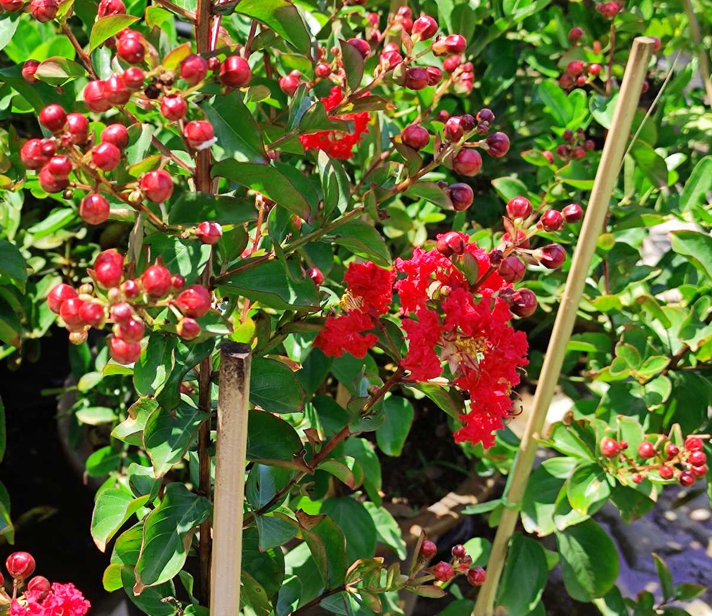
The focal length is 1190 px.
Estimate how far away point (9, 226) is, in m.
0.702
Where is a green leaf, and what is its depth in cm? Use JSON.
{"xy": [168, 536], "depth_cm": 43.6}
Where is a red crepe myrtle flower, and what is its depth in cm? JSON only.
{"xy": [335, 136], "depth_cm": 51.1}
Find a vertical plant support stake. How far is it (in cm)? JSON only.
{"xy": [229, 479], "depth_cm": 40.6}
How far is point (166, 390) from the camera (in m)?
0.423
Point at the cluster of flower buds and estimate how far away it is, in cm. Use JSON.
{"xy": [127, 305], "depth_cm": 35.2}
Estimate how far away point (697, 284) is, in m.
0.690
